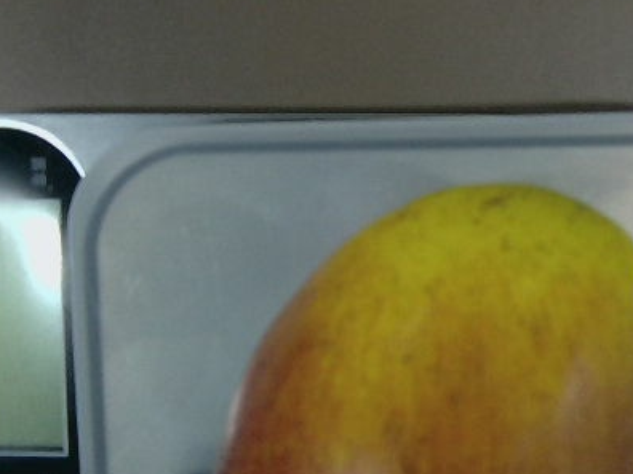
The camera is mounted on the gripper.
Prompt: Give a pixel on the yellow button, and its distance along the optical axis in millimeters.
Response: no yellow button in view

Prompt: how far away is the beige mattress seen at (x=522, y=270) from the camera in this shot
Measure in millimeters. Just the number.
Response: not visible

